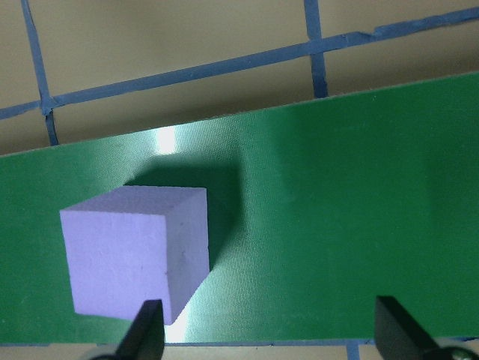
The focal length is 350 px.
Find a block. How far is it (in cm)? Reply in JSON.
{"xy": [137, 239], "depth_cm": 18.1}
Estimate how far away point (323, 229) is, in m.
0.213
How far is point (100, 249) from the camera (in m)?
0.187
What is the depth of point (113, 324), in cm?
25.5
